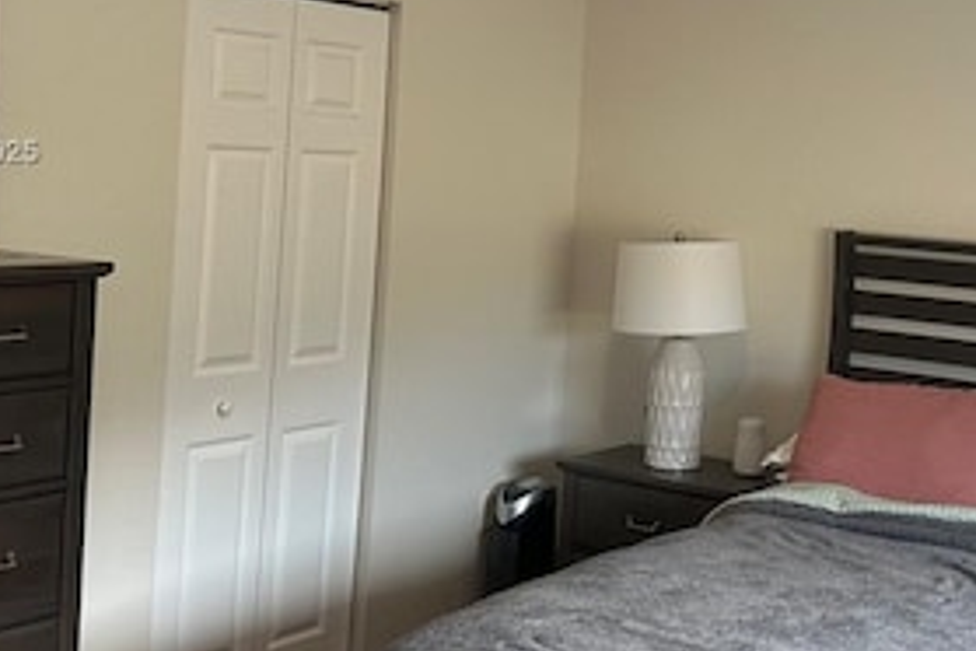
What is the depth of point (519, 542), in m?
4.562
